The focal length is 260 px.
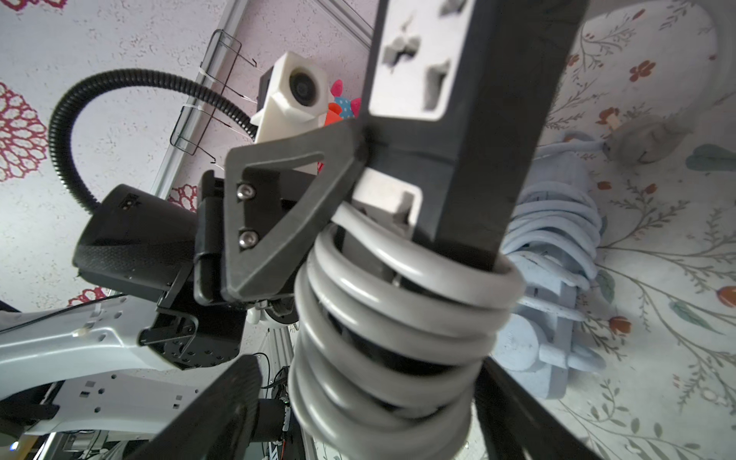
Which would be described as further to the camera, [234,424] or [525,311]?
[525,311]

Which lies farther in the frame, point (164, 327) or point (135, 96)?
point (135, 96)

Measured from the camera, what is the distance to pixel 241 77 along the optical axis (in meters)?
0.578

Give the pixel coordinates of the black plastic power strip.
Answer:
(498,119)

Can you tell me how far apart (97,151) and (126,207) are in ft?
1.795

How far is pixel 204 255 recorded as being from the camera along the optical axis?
0.385 feet

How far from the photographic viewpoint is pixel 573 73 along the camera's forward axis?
0.273 m

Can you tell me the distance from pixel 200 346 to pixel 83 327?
0.124 metres

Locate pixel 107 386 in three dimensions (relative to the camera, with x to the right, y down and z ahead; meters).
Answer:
(-0.379, 0.222, 0.378)

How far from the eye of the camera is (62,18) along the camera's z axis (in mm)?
463

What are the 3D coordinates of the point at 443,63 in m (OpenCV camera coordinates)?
(0.018, -0.034, 0.057)

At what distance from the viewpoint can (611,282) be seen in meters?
0.192

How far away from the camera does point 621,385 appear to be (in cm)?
17.1

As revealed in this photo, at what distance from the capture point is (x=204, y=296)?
0.115 m

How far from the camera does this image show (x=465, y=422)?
0.241ft

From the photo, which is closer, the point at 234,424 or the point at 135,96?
the point at 234,424

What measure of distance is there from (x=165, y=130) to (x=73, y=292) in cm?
39.7

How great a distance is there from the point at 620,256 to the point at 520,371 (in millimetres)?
114
